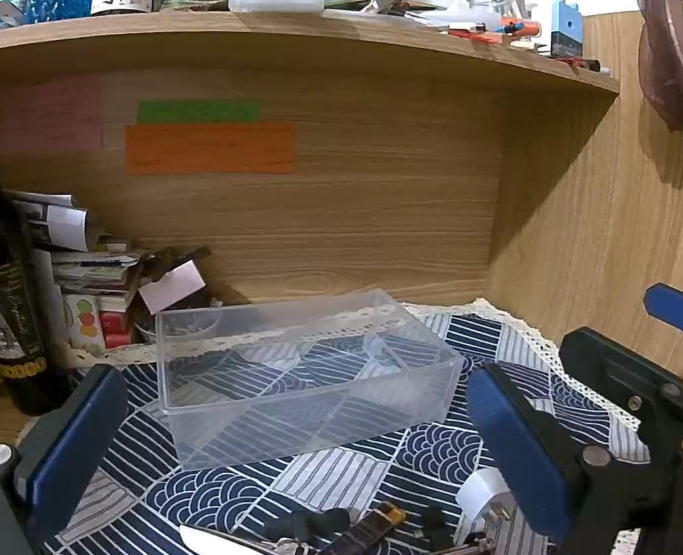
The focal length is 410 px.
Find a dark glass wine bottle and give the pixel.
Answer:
(1, 274)

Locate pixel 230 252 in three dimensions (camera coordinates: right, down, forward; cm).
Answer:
(-14.1, -3.2, 50.9)

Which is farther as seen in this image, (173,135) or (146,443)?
(173,135)

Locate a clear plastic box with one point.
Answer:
[304,375]

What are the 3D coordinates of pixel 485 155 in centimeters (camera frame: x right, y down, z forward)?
(21.8, -17.7, 56.4)

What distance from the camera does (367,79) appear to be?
474 millimetres

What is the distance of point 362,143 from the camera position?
507mm

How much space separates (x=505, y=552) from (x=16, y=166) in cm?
63.7

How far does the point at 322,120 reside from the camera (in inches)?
18.91

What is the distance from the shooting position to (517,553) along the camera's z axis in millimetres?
232

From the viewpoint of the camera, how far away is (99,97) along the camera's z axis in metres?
0.384

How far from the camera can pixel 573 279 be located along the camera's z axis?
1.499 ft

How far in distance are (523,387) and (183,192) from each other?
0.461 m

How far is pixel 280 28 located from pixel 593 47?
378 mm

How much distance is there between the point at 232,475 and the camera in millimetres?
295

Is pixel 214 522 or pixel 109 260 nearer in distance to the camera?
pixel 214 522

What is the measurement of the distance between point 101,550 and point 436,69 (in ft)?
1.726

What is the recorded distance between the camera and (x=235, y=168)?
0.471 metres

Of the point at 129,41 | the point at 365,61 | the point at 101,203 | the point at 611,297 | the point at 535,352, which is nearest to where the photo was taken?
the point at 129,41

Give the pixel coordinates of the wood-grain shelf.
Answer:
(231,41)
